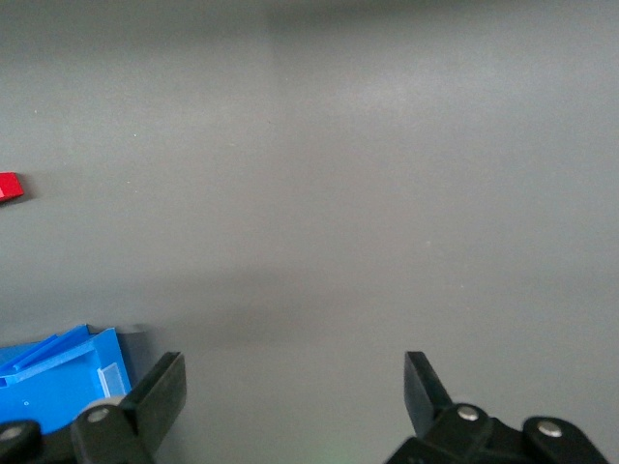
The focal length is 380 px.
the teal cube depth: teal cube not visible
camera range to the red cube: 55cm
